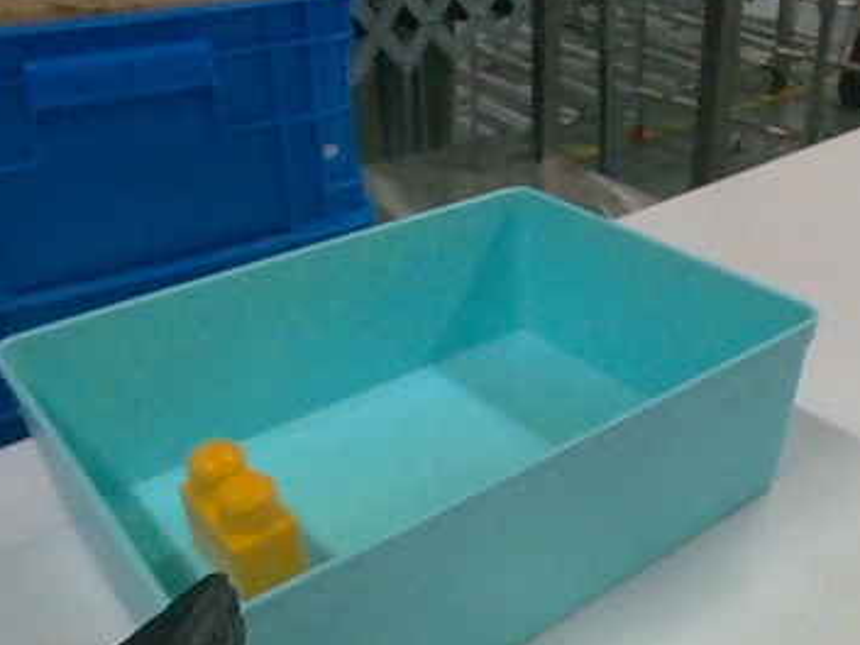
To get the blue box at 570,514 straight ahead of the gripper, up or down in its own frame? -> Down.
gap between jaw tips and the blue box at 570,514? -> 29.8 cm.
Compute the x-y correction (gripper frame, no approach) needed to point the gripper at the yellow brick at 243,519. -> Left: 14.2 cm, down: 19.8 cm.
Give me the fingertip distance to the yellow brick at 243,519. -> 35.0 cm.
